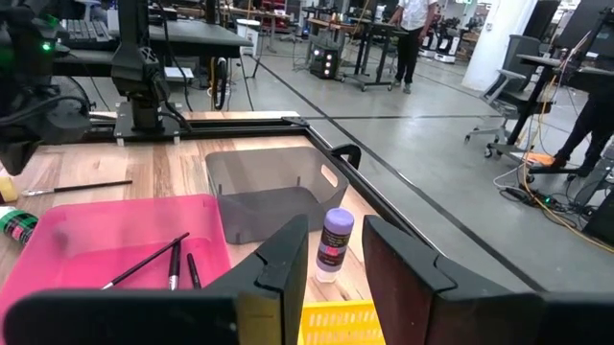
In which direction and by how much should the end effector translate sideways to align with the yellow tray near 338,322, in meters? Right by 0.020 meters
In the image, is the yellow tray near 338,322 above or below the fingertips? Below
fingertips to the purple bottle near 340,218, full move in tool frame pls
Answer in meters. Right by 0.027 meters; down by 0.118 meters; forward by 0.221 meters
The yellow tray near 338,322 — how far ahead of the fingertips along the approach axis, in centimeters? Approx. 14.3 centimeters
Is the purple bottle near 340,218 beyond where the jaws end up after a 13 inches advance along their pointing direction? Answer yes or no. No
